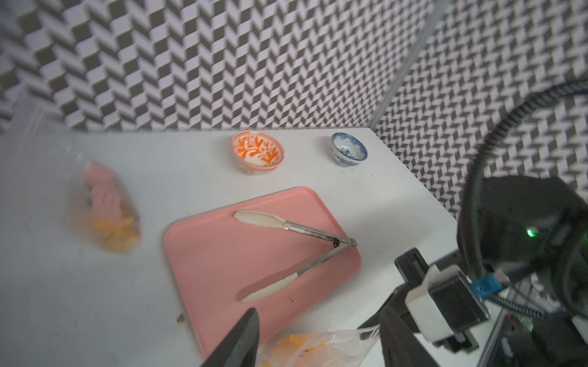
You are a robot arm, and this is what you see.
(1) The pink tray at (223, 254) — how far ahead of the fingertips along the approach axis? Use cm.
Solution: 20.6 centimeters.
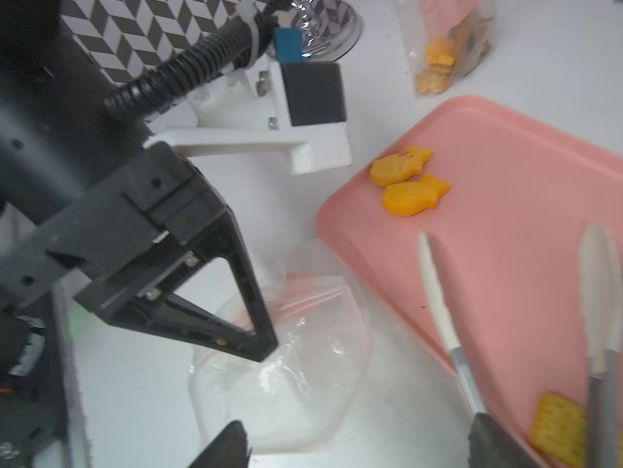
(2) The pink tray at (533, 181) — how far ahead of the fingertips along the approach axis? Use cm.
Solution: 21.1 centimeters.
